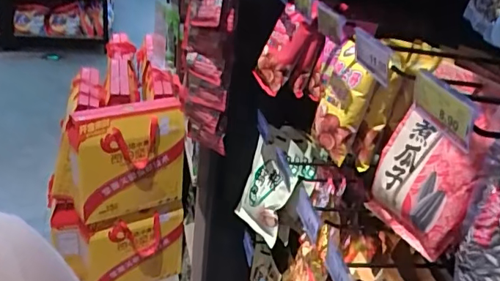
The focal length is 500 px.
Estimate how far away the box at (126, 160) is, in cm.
145.9
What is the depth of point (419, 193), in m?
0.682
